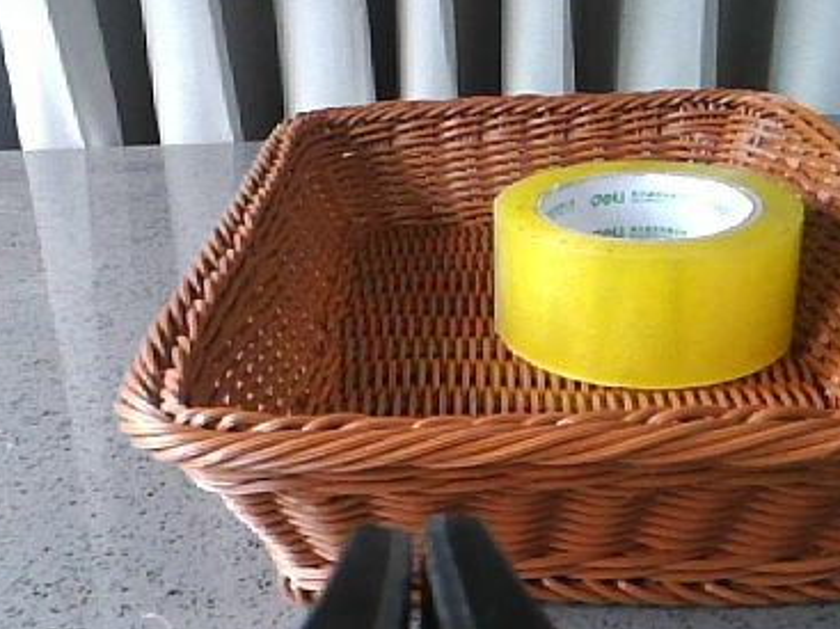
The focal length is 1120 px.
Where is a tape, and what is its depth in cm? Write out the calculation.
Location: (646, 273)
Endpoints: (495, 274), (797, 274)
Apparent size = 797 - 495 = 302 px
Physical size ≈ 10.5 cm
Depth = focal length * physical size / apparent size = 1120 * 10.5 / 302 = 38.9 cm
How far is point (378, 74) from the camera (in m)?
0.788
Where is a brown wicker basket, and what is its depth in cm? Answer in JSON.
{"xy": [326, 376], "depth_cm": 40.0}
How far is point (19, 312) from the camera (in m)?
0.506
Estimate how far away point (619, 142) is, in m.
0.550
